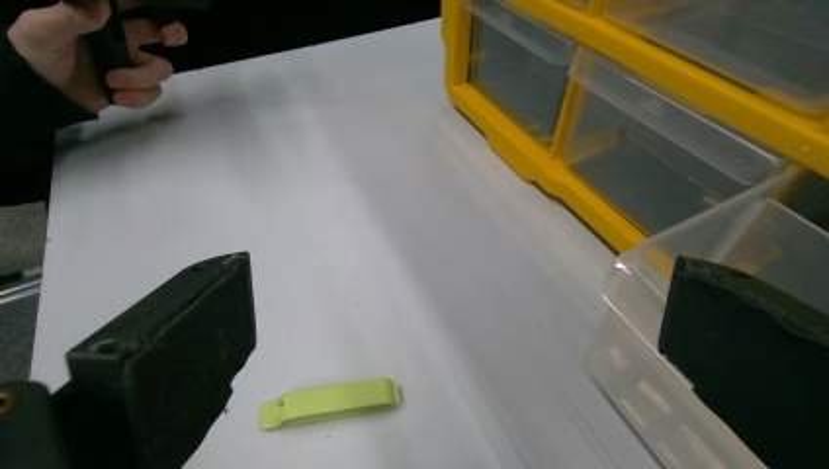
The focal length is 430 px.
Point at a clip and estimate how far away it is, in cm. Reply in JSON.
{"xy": [331, 403], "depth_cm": 20.5}
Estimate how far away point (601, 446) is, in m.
0.195
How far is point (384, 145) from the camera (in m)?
0.355
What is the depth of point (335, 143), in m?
0.358
